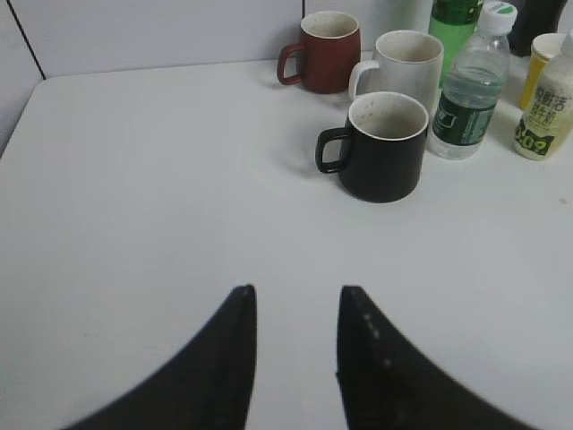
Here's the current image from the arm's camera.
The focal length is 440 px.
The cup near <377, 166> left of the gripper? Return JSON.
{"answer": false}
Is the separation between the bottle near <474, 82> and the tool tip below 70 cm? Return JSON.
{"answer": true}
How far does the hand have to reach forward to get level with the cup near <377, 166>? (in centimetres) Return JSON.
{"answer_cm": 32.9}
